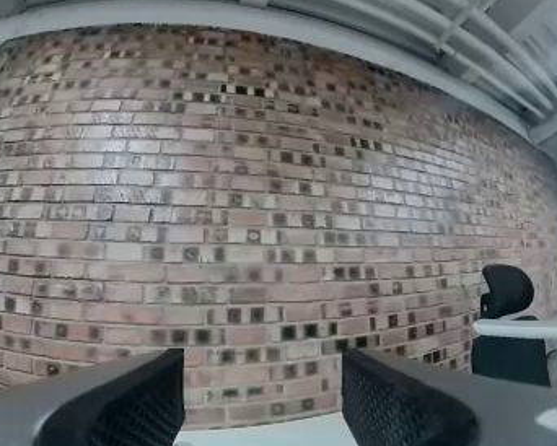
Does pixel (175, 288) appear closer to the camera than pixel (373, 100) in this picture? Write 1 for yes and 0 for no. 1
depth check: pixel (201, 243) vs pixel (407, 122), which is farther The farther one is pixel (407, 122).
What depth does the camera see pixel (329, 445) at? I'd estimate 48.2 cm.
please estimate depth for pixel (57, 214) That's 58.9 cm.
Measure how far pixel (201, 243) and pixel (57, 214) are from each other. Roughly 46.7 cm in a straight line.
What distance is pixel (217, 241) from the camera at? Roughly 71.4 cm.
